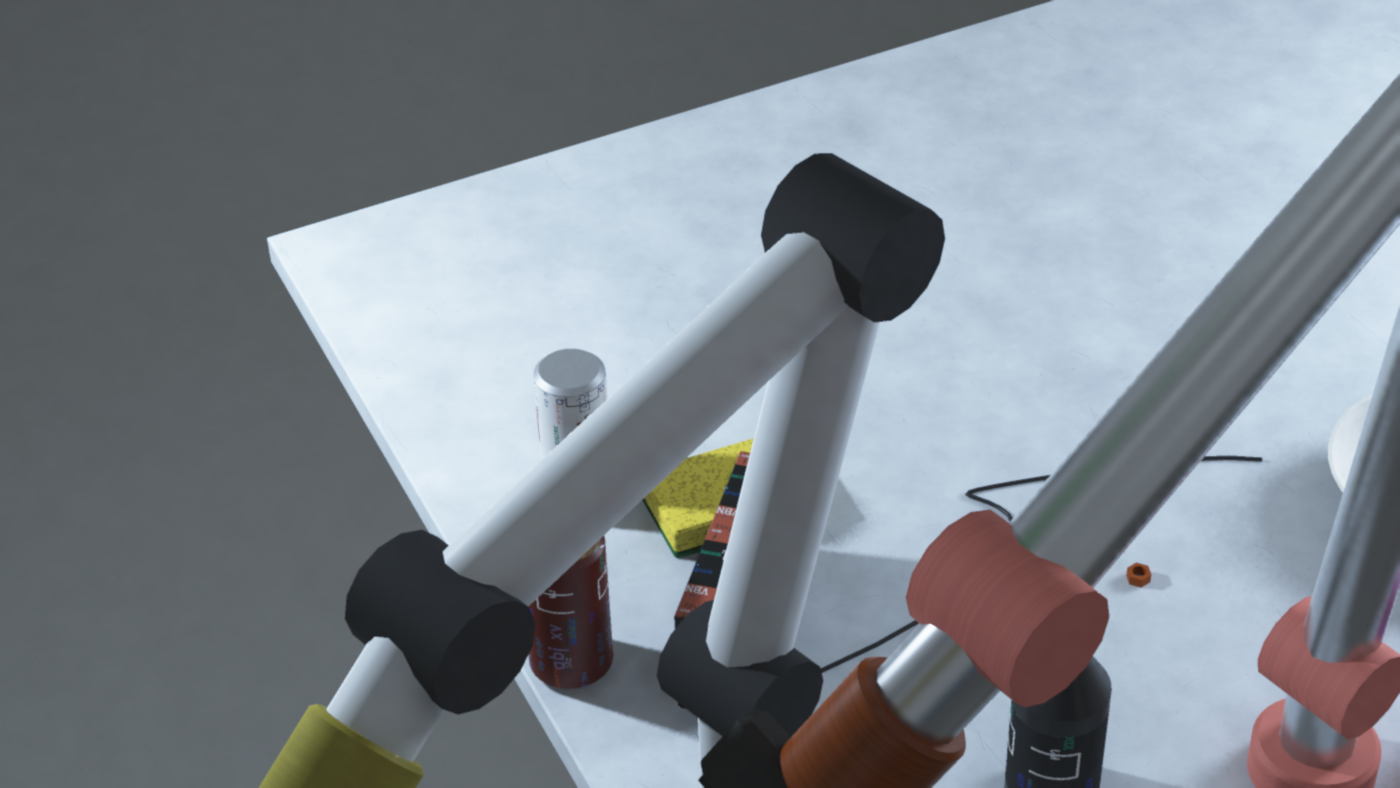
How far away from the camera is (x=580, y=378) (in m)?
1.826

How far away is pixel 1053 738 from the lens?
1.615 m

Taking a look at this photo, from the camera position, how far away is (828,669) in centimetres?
178.4

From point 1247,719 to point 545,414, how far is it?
1.789ft

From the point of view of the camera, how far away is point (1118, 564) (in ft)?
6.095

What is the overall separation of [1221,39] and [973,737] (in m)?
0.909

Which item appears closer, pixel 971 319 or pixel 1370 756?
pixel 1370 756

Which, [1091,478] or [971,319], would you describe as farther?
[971,319]

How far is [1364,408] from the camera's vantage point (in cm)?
191.8

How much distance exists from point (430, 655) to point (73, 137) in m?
2.780

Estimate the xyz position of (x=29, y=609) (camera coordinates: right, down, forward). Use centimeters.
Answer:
(-83.5, 26.8, 312.3)

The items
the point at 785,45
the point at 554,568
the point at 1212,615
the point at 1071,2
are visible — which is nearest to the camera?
the point at 554,568

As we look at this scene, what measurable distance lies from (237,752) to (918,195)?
1.199 metres

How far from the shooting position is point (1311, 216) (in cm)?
124.7

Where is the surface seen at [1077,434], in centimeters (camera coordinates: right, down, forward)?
(29.6, 3.2, 196.5)

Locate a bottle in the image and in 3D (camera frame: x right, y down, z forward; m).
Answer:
(1061, 735), at (0.232, 0.219, 1.612)

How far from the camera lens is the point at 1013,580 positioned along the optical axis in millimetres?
1156

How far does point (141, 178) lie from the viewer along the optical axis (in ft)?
12.455
